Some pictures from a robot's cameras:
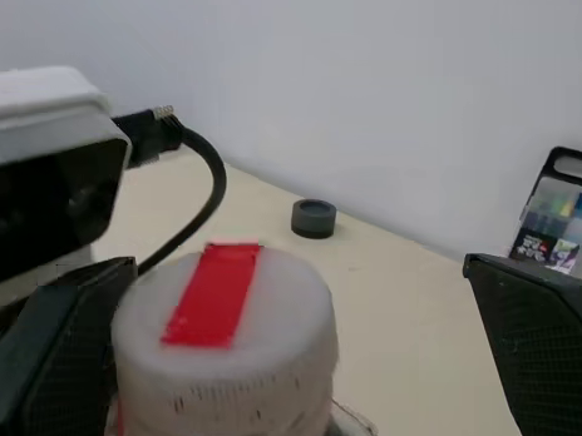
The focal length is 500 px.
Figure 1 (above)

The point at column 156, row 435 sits 8 cm from the camera.
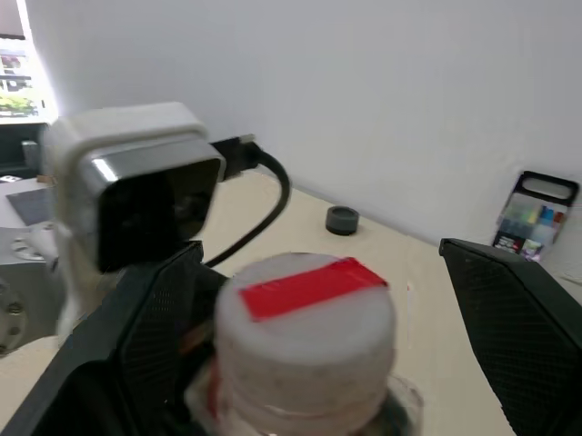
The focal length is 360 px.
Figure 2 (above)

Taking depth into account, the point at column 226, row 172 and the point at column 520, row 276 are 10 cm apart.
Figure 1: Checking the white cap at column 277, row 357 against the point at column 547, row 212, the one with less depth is the white cap at column 277, row 357.
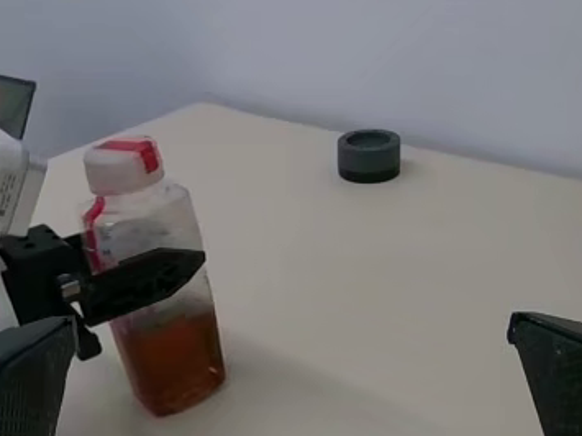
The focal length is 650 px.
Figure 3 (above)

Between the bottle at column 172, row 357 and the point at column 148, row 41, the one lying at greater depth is the point at column 148, row 41.
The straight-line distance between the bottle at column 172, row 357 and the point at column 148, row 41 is 63 cm.
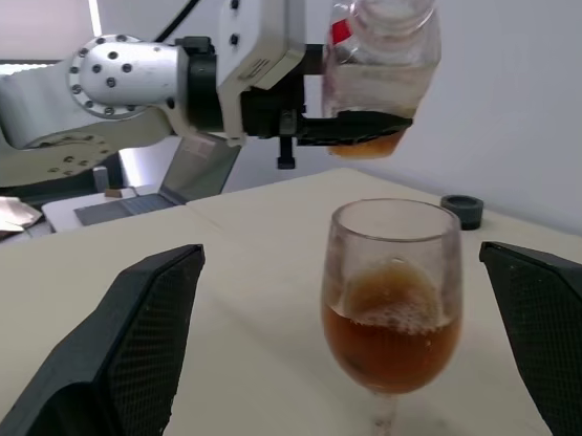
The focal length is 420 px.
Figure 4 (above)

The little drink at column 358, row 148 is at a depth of 26 cm.
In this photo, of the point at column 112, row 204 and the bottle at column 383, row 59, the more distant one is the point at column 112, row 204.
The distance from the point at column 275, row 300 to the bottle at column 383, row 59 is 29 cm.
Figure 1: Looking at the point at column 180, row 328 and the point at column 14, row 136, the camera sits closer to the point at column 180, row 328.
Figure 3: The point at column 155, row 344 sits 35 cm from the camera.
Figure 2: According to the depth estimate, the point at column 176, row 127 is 12 cm from the camera.
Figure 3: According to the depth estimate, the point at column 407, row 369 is 40 cm from the camera.
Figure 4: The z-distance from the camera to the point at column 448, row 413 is 28 cm.
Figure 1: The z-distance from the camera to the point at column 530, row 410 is 8 cm.
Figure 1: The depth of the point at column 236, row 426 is 7 cm.
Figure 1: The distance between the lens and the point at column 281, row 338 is 8 cm.
